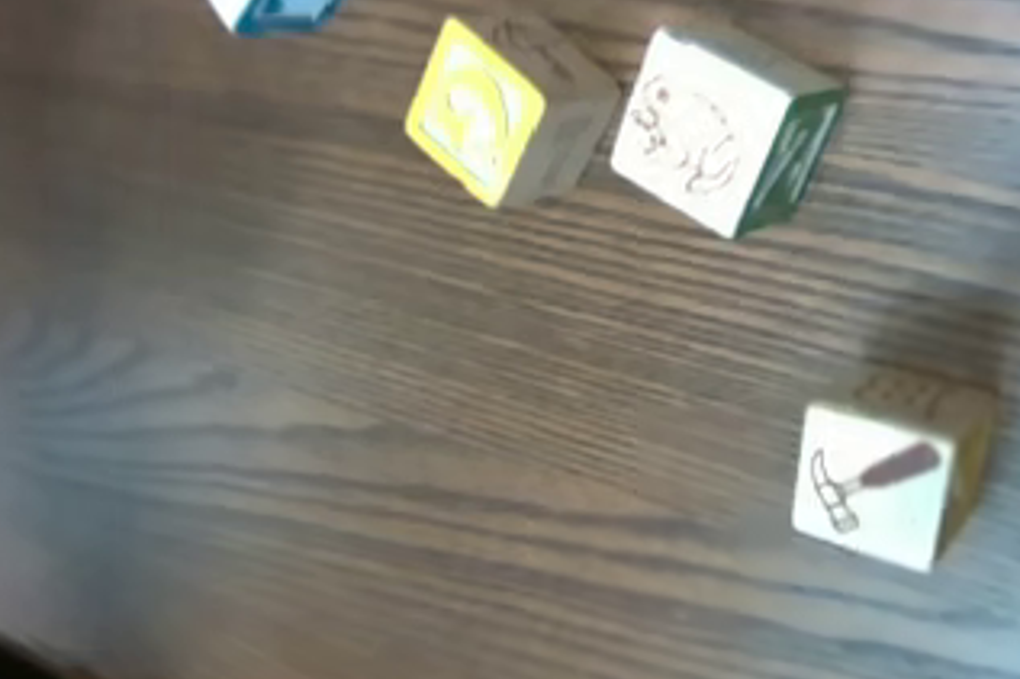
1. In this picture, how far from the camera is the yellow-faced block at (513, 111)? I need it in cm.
Depth: 21.8 cm.
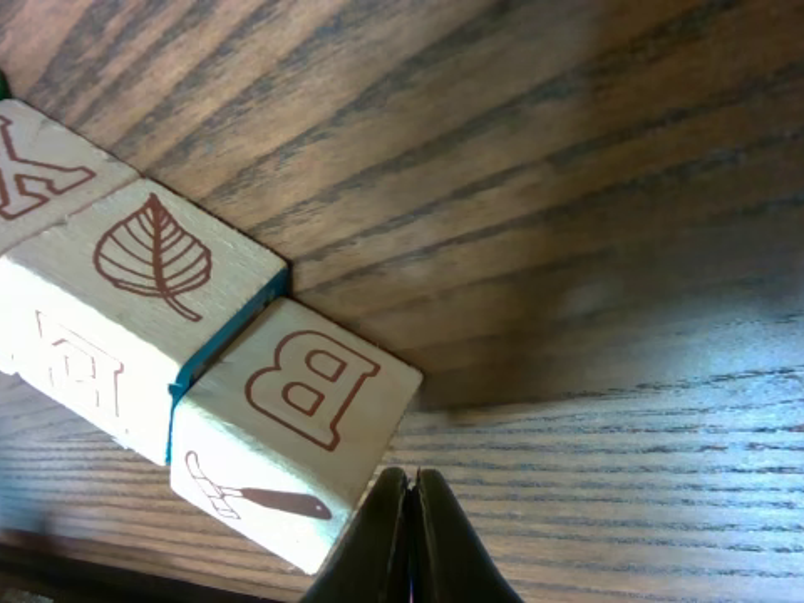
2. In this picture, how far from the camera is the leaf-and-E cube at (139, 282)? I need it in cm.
Depth: 8.0 cm.
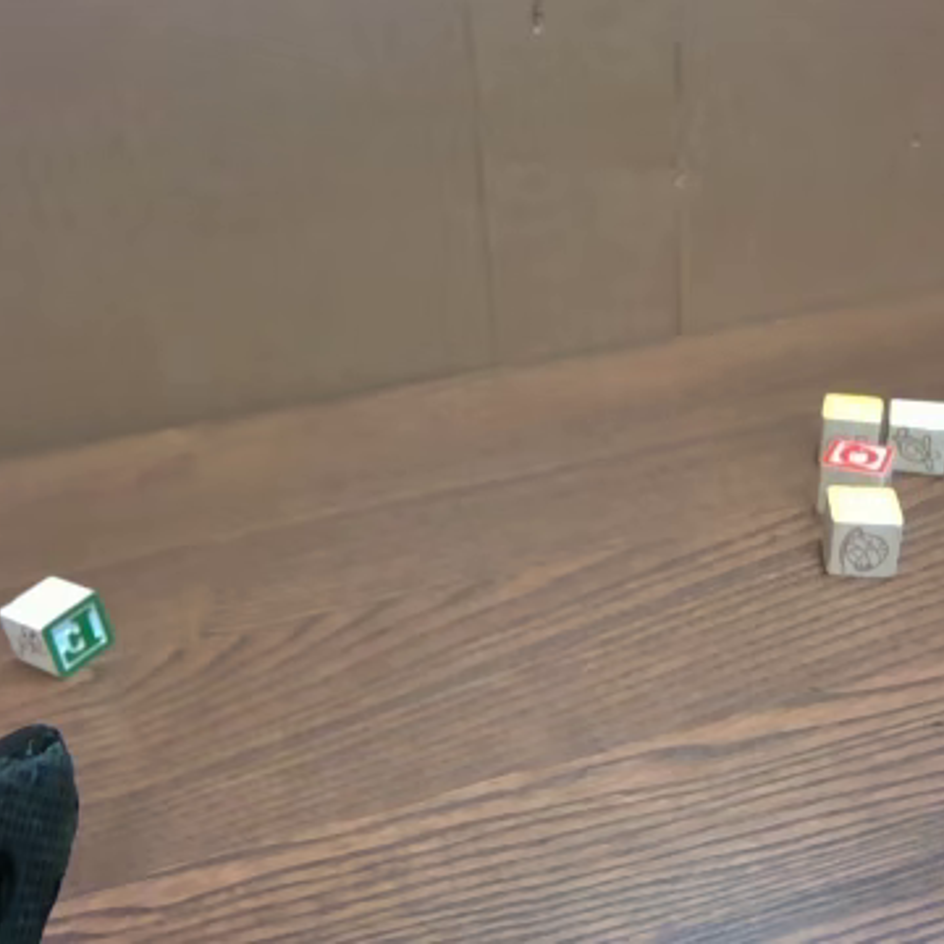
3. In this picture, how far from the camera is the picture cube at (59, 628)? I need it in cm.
Depth: 36.1 cm.
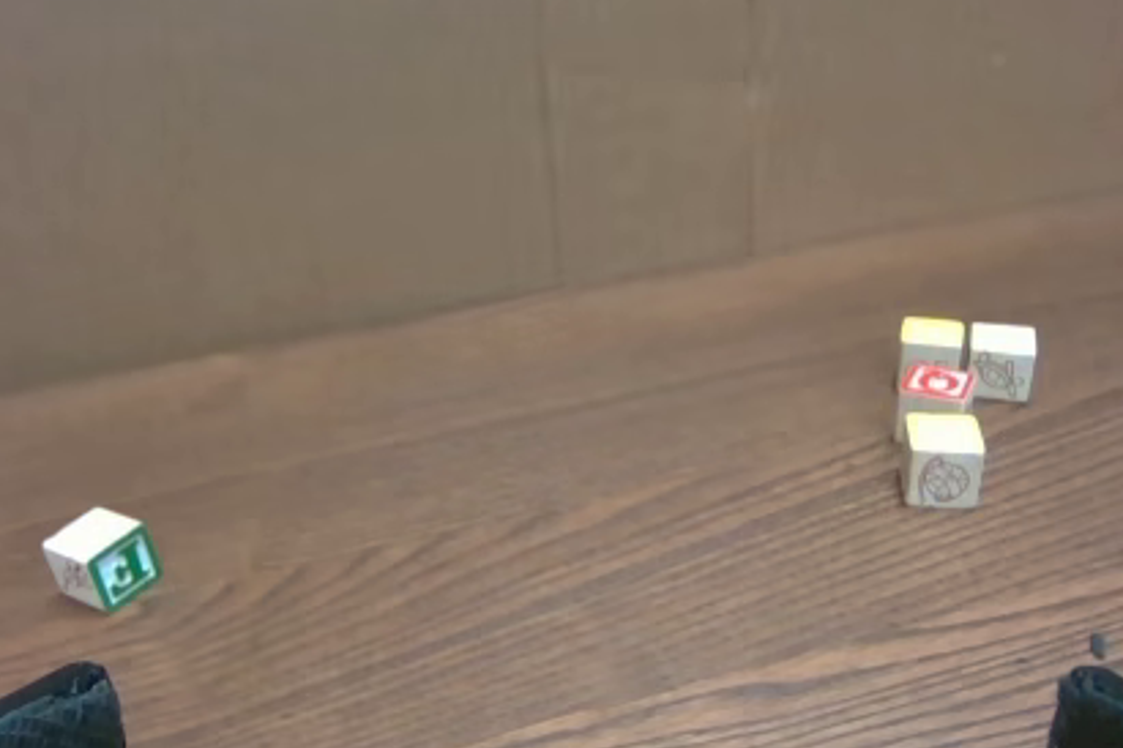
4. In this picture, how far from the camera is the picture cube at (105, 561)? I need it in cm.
Depth: 36.1 cm.
